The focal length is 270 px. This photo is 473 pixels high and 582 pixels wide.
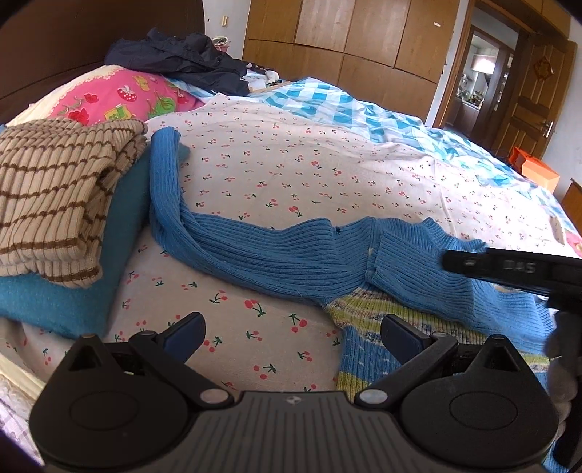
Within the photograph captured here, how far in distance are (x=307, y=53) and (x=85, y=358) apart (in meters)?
2.408

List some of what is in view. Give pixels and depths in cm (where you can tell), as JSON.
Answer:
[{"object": "small blue ribbed sweater", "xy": [291, 262], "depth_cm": 24.1}, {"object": "folded tan striped sweater", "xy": [54, 196]}, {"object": "cherry-print bedspread", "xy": [291, 170], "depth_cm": 41.0}, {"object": "blue checked quilt", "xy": [346, 106], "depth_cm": 89.8}, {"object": "pink pillow", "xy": [120, 95], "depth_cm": 39.5}, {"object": "folded teal garment", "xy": [73, 298], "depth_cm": 15.2}]

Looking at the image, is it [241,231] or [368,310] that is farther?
[241,231]

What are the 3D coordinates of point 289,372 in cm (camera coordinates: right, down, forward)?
(-0.2, 8.3, 17.6)

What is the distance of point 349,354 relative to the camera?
0.617ft

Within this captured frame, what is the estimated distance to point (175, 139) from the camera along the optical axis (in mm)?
299

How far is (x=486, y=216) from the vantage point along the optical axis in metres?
0.448

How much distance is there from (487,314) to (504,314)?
0.137 ft

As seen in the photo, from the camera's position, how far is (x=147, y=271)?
226mm

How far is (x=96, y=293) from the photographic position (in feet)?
0.564

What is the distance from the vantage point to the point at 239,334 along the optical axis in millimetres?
188

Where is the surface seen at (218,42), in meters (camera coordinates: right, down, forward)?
(-0.409, -1.155, 1.116)

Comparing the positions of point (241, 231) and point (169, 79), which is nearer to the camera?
point (241, 231)

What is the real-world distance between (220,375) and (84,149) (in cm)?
21.4

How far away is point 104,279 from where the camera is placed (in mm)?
186

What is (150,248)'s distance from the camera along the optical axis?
0.826 ft

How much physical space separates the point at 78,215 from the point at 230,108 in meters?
0.583

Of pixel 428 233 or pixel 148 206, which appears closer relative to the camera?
pixel 148 206
